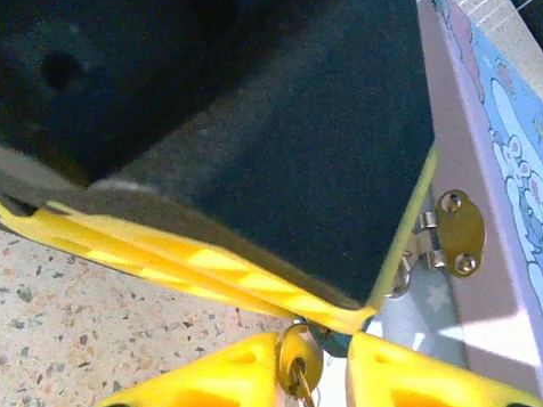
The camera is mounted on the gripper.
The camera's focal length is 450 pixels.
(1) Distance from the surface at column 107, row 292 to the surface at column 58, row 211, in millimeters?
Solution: around 99 mm
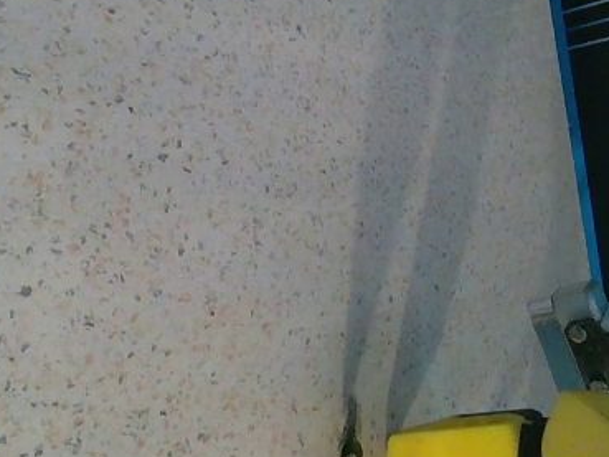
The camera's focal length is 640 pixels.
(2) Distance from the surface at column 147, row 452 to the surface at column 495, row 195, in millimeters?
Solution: around 325 mm
